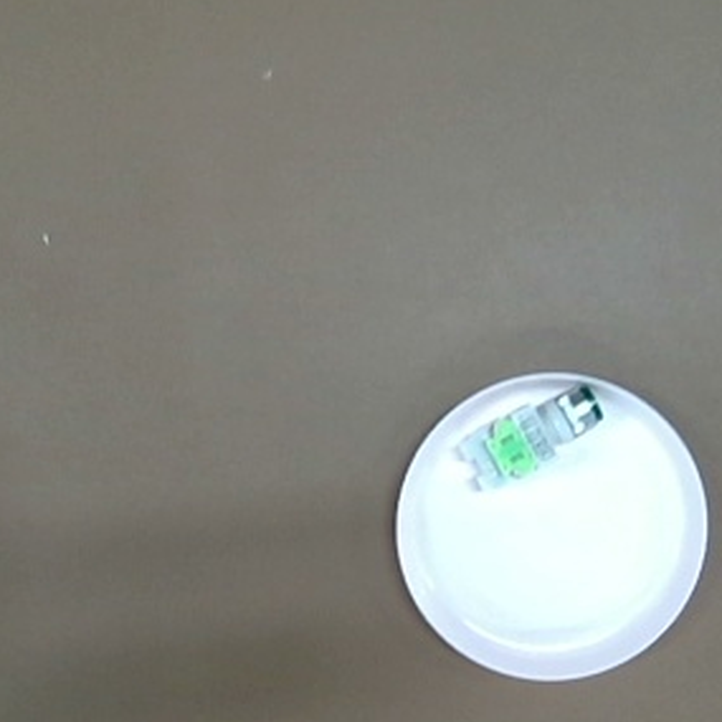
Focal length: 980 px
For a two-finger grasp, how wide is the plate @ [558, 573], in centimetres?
I'd put it at 18.3cm.
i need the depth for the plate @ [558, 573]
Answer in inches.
It's roughly 23.6in from the lens.
